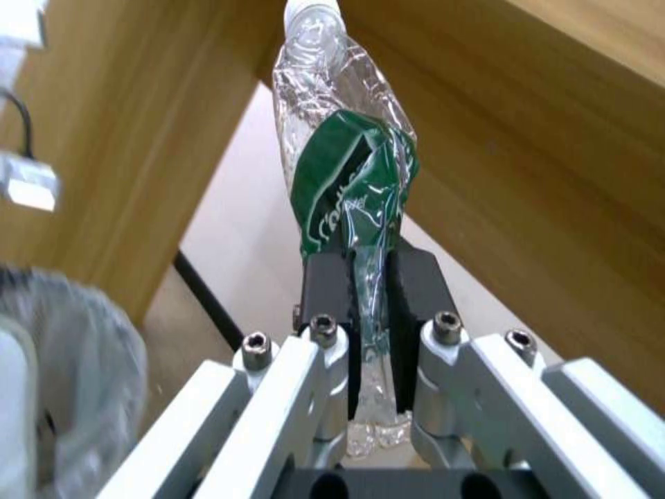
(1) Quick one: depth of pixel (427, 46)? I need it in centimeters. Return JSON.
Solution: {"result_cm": 52.5}
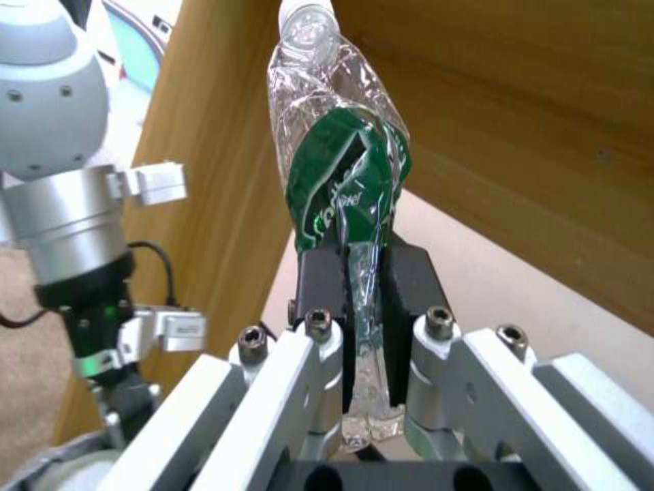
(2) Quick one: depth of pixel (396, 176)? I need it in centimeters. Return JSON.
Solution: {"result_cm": 11.9}
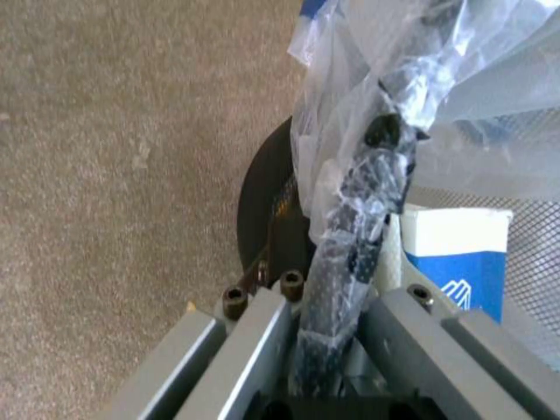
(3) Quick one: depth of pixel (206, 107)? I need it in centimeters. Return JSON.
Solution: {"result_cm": 29.9}
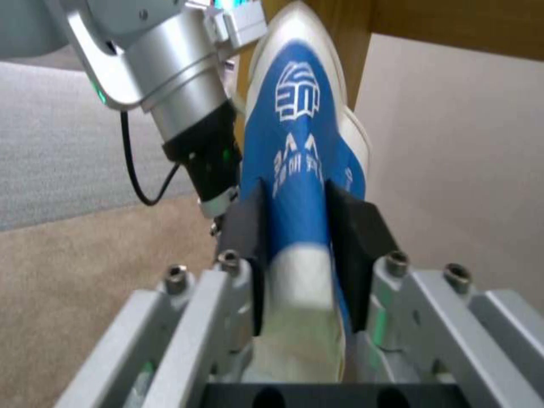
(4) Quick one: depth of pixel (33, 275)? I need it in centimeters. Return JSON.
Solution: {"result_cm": 68.3}
